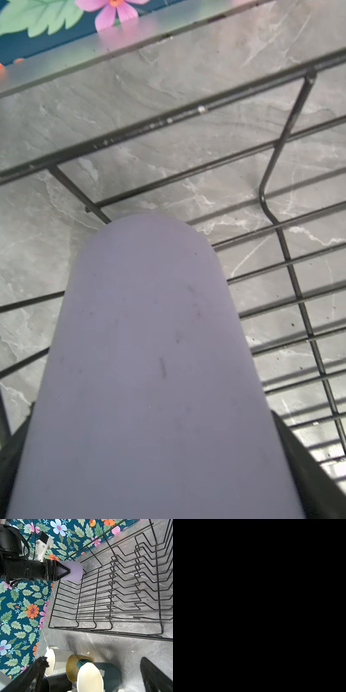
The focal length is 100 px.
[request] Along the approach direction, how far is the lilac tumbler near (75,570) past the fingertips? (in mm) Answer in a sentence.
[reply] The fingertips would draw even with the lilac tumbler near (75,570) after a forward move of 383 millimeters.
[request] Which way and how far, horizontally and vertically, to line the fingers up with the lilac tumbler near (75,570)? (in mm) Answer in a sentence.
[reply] The end effector points straight at the lilac tumbler near (75,570) after shifting 62 millimeters to the left and 19 millimeters up.
